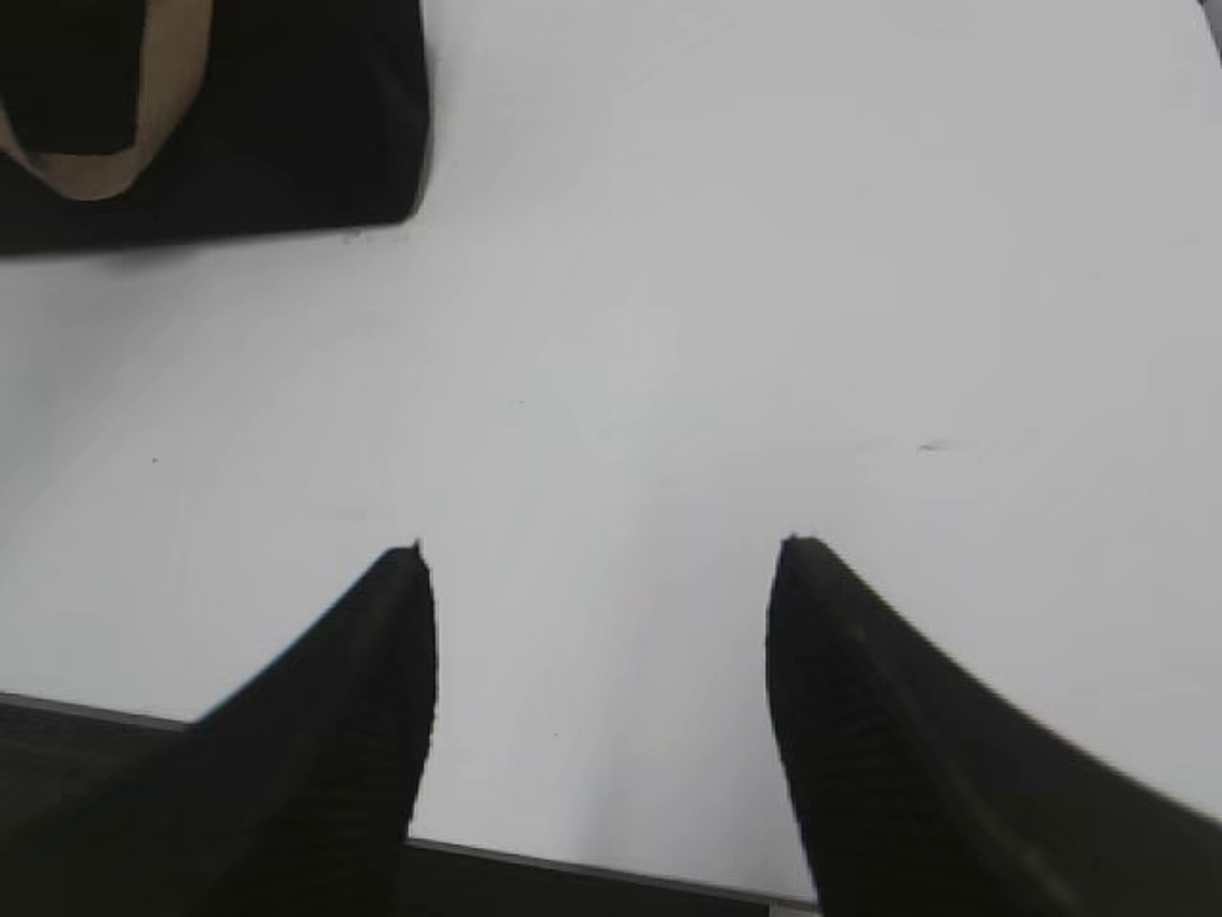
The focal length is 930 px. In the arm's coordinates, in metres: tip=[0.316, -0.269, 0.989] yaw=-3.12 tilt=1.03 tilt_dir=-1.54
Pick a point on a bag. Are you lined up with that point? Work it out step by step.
Bag: pixel (100, 75)
Spot straight below the gripper: (606, 891)
Error right in the image: about -0.208 m
Error up in the image: about 0.303 m
Image right, in the arm's axes = (cos(yaw), sin(yaw)) = (cos(-3.12), sin(-3.12)) = (-1.000, -0.022)
Image up, in the arm's axes = (-sin(yaw), cos(yaw)) = (0.022, -1.000)
Move = error right * image right + error up * image up = -0.208 * (-1.000, -0.022) + 0.303 * (0.022, -1.000) = (0.215, -0.298) m
Goal = tip + move = (0.316, -0.269) + (0.215, -0.298) = (0.531, -0.567) m
Distance to move = sqrt(0.215^2 + (-0.298)^2) = 0.367 m
Lined up (within 0.02 m)? 0.367 >= 0.02, so no
